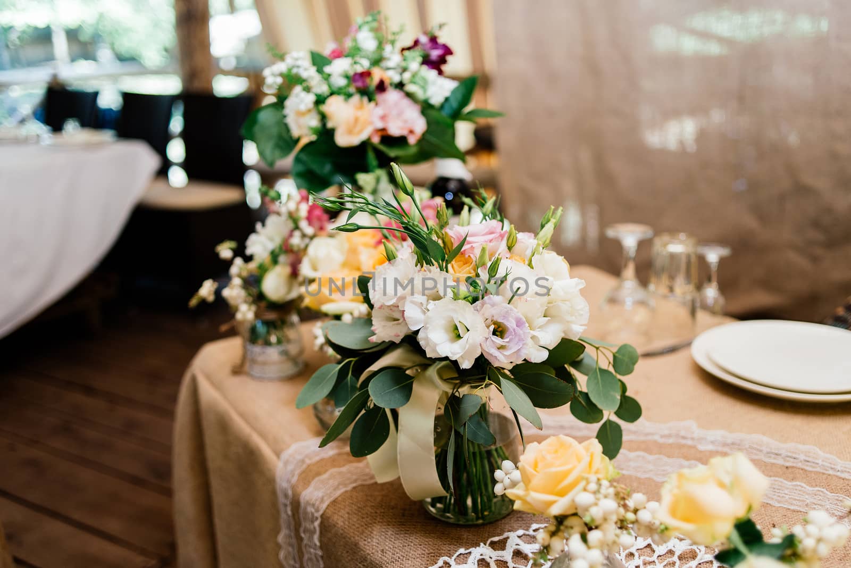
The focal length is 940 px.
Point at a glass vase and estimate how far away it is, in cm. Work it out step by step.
Location: (473, 472)
Opposite edges: (458, 524), (492, 412)
Apparent size = √((492 − 458)² + (524 − 412)²) = 117 px
Physical size ≈ 11.8 cm
Distance from the camera = focal length × physical size ÷ apparent size = 940 × 11.8 ÷ 117 = 94.8 cm
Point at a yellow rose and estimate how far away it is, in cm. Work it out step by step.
Location: (557, 474)
Opposite edges: (514, 501), (602, 447)
Apparent size = √((602 − 514)² + (501 − 447)²) = 103 px
Physical size ≈ 8.4 cm
Distance from the camera = focal length × physical size ÷ apparent size = 940 × 8.4 ÷ 103 = 76.7 cm
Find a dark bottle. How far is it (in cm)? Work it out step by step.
Location: (452, 183)
Opposite edges: (446, 158), (458, 213)
Apparent size = √((458 − 446)² + (213 − 158)²) = 56 px
Physical size ≈ 8.5 cm
Distance from the camera = focal length × physical size ÷ apparent size = 940 × 8.5 ÷ 56 = 142.7 cm
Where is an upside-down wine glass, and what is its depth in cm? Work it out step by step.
Location: (627, 292)
Opposite edges: (625, 342), (630, 223)
Apparent size = √((630 − 625)² + (342 − 223)²) = 119 px
Physical size ≈ 17.8 cm
Distance from the camera = focal length × physical size ÷ apparent size = 940 × 17.8 ÷ 119 = 140.6 cm
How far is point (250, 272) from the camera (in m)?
1.330
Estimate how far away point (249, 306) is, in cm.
130.5
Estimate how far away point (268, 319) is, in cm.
131.1
